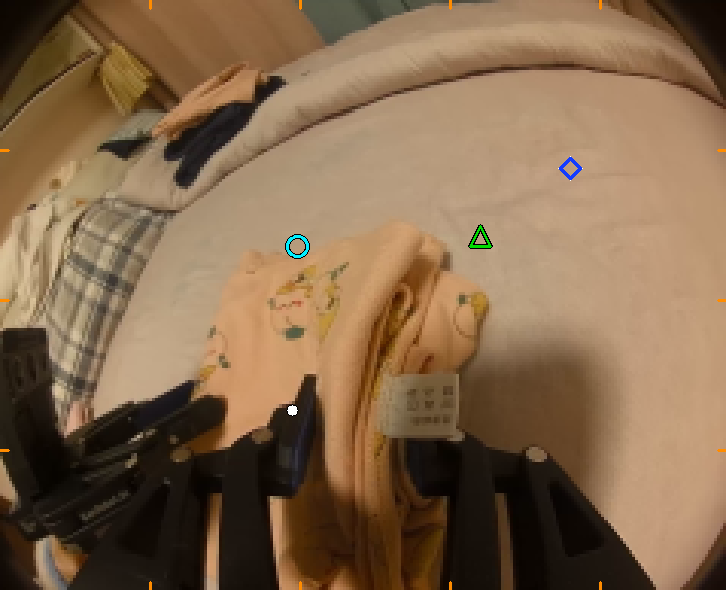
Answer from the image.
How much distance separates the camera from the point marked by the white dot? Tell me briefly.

Somewhere near 8.8 centimeters.

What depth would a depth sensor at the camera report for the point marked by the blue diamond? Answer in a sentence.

It's about 15.2 centimeters away.

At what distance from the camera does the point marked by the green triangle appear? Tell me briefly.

Somewhere near 16.4 centimeters.

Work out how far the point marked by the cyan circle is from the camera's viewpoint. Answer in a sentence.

That's 23.9 centimeters.

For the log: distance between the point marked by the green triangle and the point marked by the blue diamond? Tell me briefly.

Best guess: 10.9 centimeters.

